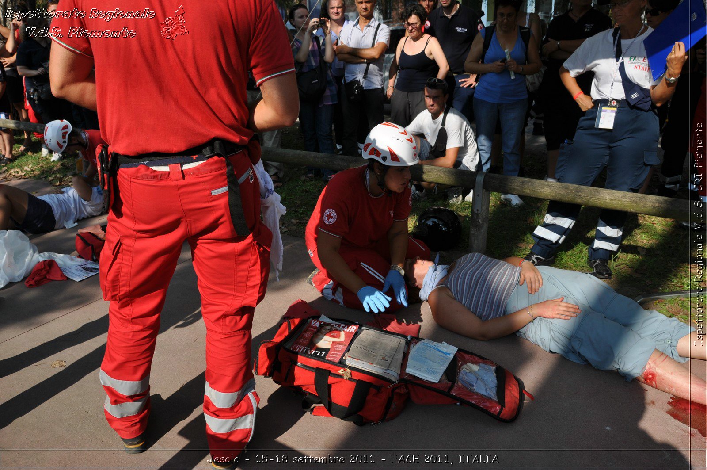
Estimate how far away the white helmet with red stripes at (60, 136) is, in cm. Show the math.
Endpoints: (58, 119), (58, 153)
Physical size ≈ 31.3 cm
Size in pixels = 153 − 119 = 34 px
Focal length ≈ 520 px
Depth = focal length × physical size ÷ size in pixels = 520 × 31.3 ÷ 34 = 478.7 cm
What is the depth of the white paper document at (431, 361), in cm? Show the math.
Endpoints: (409, 351), (447, 366)
Physical size ≈ 22.8 cm
Size in pixels = √((447 − 409)² + (366 − 351)²) = 41 px
Depth = focal length × physical size ÷ size in pixels = 520 × 22.8 ÷ 41 = 289.2 cm
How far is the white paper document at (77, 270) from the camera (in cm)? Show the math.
Endpoints: (65, 275), (98, 263)
Physical size ≈ 29.5 cm
Size in pixels = √((98 − 65)² + (275 − 263)²) = 35 px
Depth = focal length × physical size ÷ size in pixels = 520 × 29.5 ÷ 35 = 438.3 cm
